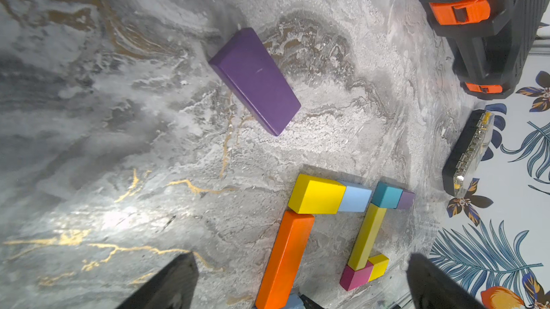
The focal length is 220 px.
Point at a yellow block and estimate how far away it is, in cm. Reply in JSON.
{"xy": [316, 196], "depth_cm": 20.4}
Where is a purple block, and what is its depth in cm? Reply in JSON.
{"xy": [243, 62], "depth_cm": 12.6}
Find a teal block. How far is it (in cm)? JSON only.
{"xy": [385, 199], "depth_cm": 31.1}
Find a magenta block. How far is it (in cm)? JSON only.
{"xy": [354, 279], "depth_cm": 31.4}
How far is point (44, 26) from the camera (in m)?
0.086
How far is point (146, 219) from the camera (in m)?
0.128
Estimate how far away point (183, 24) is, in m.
0.115
